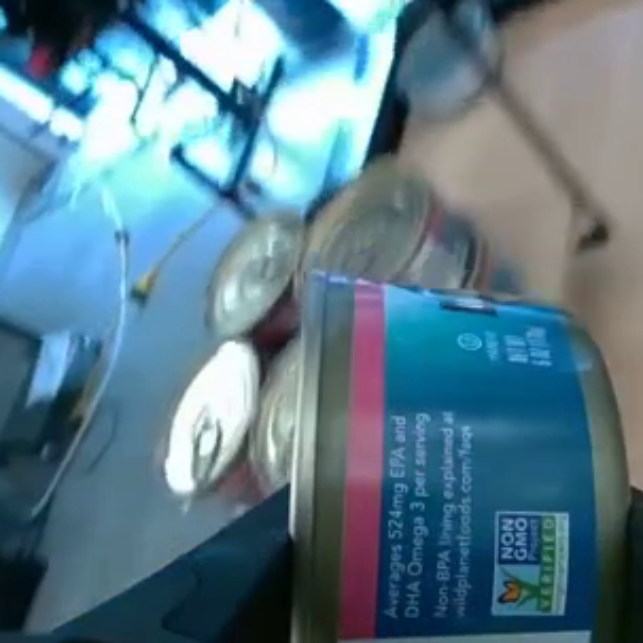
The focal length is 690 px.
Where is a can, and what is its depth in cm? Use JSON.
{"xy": [461, 497], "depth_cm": 8.2}
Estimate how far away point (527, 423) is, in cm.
8.7
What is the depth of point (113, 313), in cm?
298.3
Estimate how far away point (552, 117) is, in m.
0.47
